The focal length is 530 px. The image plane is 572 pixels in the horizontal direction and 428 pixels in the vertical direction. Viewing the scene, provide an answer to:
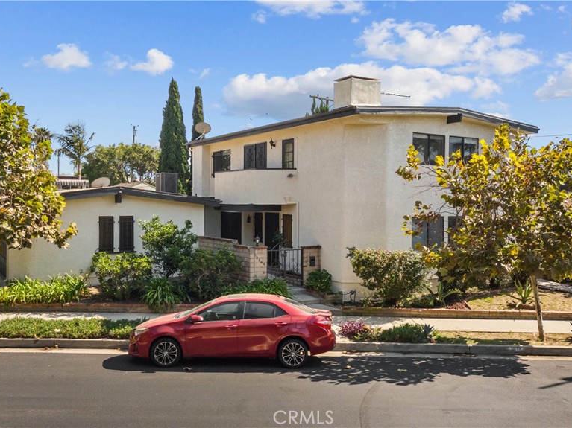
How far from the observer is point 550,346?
441 inches

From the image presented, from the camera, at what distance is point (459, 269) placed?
11508 millimetres

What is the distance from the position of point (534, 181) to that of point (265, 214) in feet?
38.0

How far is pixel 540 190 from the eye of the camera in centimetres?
1079

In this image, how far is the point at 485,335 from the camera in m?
12.2

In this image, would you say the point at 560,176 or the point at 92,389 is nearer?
the point at 92,389

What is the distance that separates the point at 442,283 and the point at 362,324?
5092 mm

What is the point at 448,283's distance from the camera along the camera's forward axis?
16193mm

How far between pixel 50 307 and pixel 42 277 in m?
2.12

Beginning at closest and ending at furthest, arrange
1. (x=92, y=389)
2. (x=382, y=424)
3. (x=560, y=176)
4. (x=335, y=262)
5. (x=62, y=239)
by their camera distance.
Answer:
(x=382, y=424) < (x=92, y=389) < (x=560, y=176) < (x=62, y=239) < (x=335, y=262)

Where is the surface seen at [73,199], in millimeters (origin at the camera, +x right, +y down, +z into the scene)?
(-6500, -434, 16295)

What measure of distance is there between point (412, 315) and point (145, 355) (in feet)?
24.5

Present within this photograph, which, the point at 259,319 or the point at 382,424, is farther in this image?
the point at 259,319

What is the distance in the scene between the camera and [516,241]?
36.1 feet

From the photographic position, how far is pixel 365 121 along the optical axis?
15.7m

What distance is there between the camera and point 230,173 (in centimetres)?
2105

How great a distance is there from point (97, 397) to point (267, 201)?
11.8 metres

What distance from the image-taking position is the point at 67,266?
16.4 m

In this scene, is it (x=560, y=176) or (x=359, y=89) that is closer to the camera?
(x=560, y=176)

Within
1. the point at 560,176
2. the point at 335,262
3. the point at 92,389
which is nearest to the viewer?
the point at 92,389

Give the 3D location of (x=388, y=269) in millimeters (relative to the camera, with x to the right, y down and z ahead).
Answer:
(2808, 1525, 14518)

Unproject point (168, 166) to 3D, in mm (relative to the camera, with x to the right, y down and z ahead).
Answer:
(-8320, -3373, 37611)

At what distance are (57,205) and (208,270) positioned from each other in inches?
167
